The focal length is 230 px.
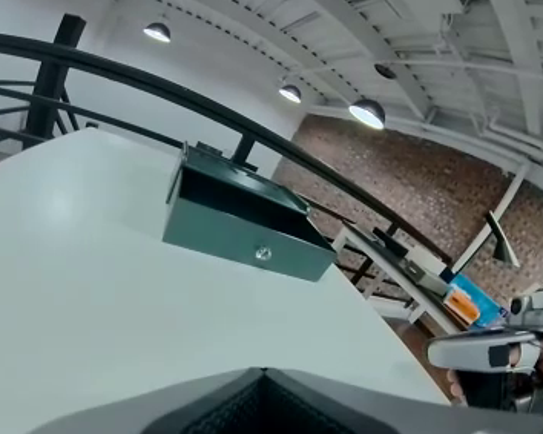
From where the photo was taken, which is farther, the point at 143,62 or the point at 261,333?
the point at 143,62

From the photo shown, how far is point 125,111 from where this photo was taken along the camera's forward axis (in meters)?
3.822

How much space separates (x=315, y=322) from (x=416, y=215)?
12.123ft

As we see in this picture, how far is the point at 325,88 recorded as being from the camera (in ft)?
16.696

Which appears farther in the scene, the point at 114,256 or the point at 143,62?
the point at 143,62

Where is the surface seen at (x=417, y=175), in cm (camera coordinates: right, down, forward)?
(234.3, -72.3, 343.2)

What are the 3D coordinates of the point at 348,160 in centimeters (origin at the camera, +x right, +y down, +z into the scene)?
(153.4, -115.3, 453.6)

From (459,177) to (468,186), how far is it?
8.05 inches

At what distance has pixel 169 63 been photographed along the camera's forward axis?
413.9 centimetres

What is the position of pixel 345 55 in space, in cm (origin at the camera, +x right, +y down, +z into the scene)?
(128.5, -283.9, 365.6)

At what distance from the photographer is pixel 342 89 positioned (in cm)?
456.2

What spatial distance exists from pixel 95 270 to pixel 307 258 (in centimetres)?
24.9

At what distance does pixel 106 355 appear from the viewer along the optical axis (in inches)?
4.04

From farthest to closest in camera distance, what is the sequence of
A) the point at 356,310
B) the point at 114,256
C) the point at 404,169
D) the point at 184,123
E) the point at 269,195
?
1. the point at 184,123
2. the point at 404,169
3. the point at 269,195
4. the point at 356,310
5. the point at 114,256

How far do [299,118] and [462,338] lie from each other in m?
6.203

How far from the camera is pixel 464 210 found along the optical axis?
2743 mm

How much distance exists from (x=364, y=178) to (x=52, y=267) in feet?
14.753

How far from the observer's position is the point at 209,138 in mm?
4744

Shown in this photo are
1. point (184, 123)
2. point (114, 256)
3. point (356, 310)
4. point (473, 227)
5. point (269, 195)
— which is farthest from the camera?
point (184, 123)

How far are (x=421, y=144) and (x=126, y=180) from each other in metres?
4.387

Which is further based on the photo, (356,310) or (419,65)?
(419,65)

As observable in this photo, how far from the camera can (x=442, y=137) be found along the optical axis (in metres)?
3.243

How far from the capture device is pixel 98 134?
51.4cm
